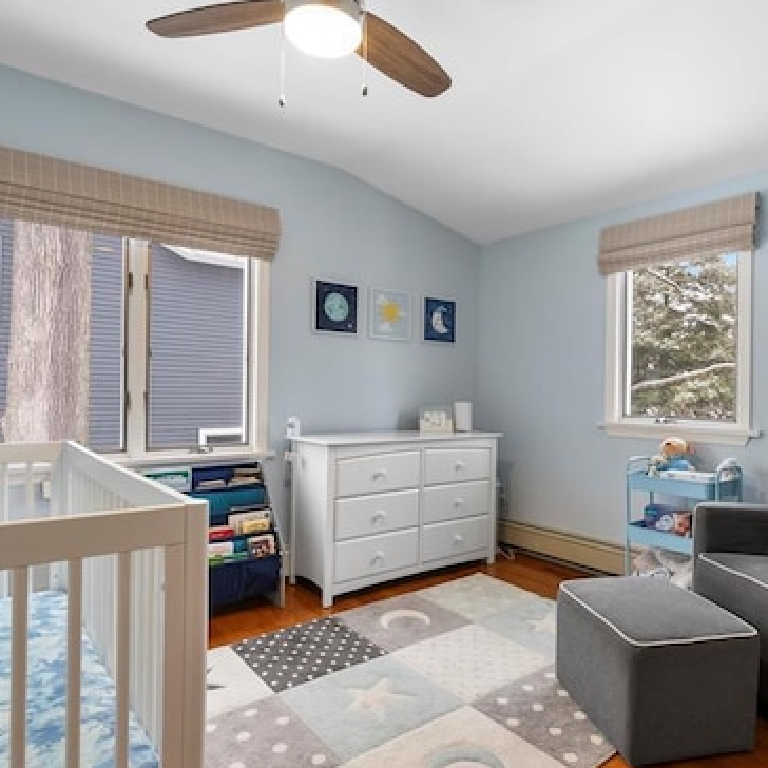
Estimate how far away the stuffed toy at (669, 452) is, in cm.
295.3
